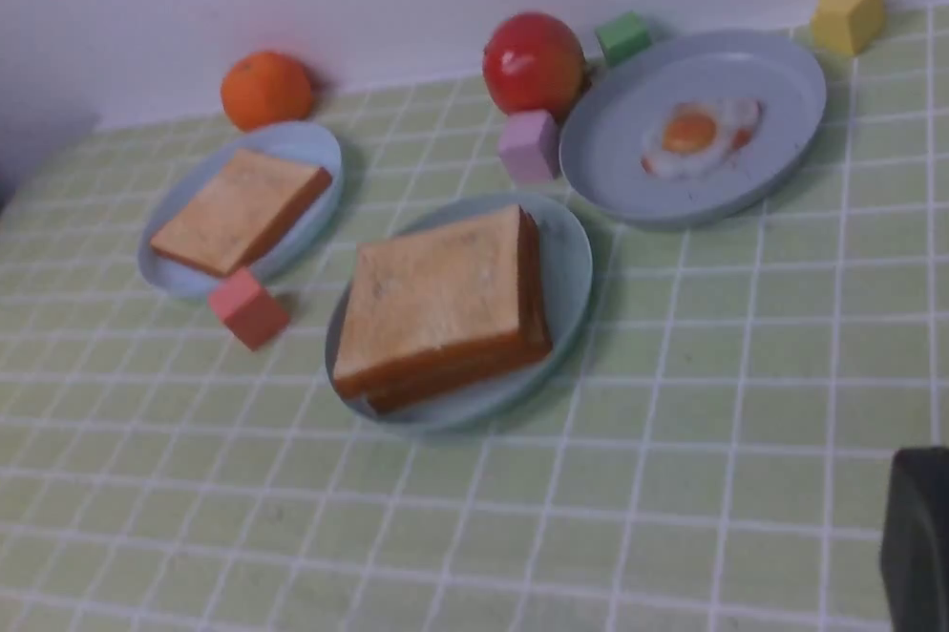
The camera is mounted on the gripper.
The span of the fried egg seen at column 706, row 129 from edge to edge is 0.077 meters.
From where the picture was taken, the grey plate seen at column 719, row 65 is about 0.640 meters away.
